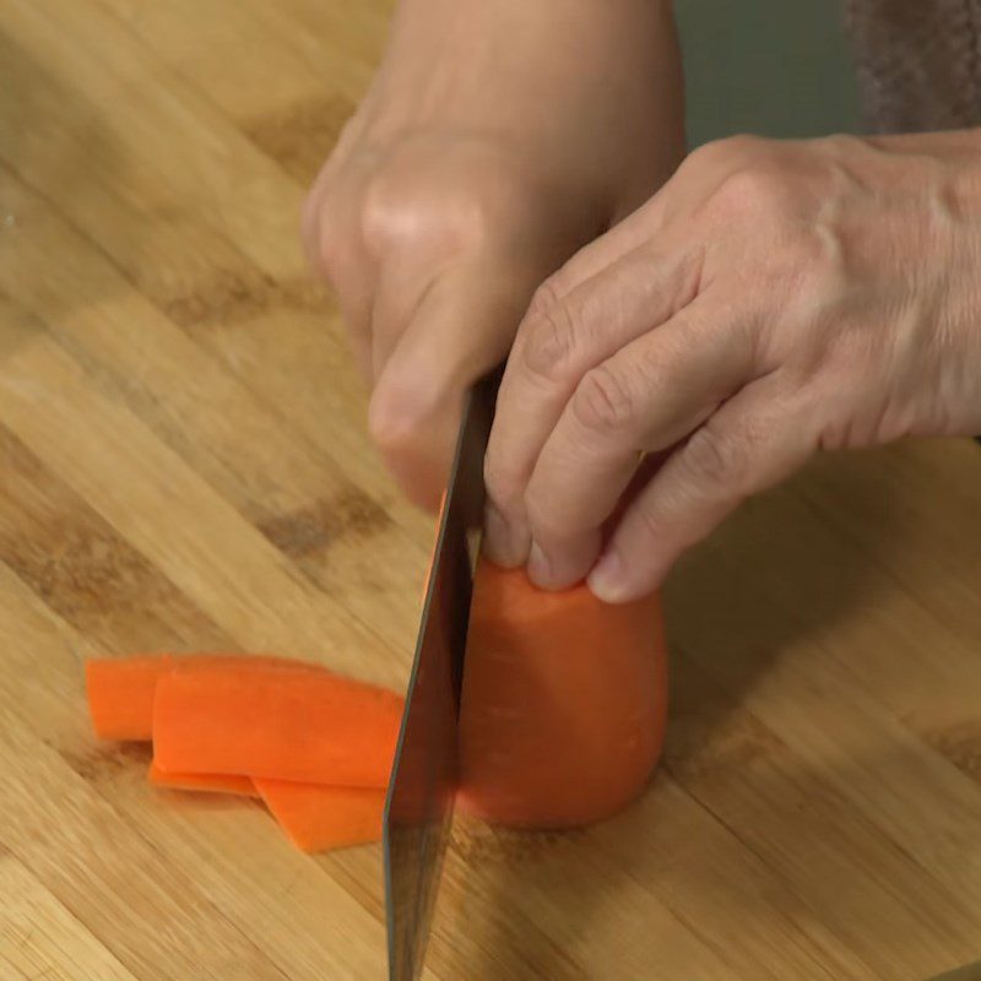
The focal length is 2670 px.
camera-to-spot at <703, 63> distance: 32.6 inches
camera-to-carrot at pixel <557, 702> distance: 23.6 inches
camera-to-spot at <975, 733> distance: 25.2 inches
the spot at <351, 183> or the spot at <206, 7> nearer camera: The spot at <351, 183>
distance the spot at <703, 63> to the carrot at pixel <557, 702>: 11.7 inches
